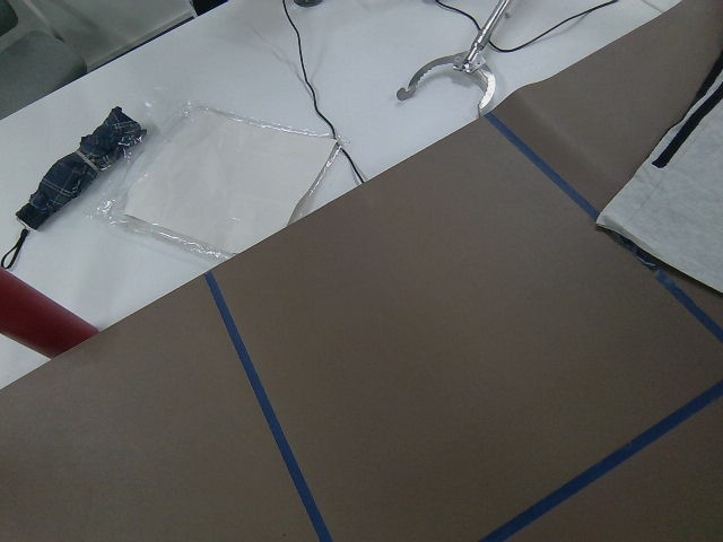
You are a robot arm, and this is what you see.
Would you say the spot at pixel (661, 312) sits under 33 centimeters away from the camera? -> Nope
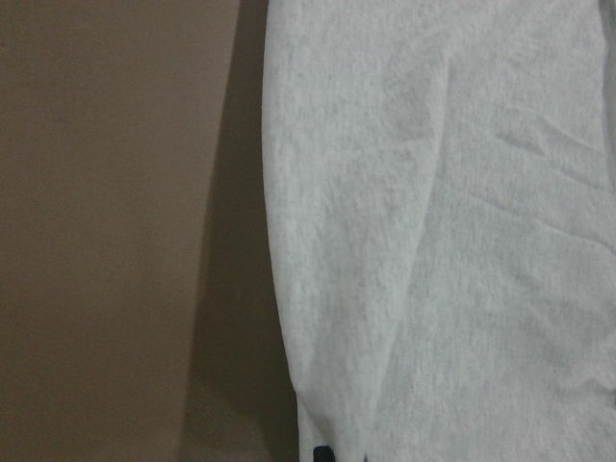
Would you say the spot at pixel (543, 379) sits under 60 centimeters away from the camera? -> Yep
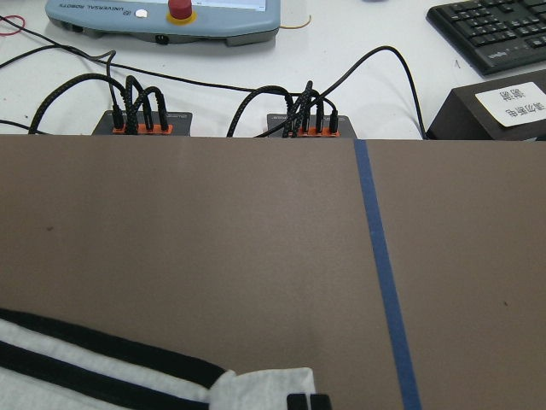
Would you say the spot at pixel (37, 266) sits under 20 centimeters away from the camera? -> Nope
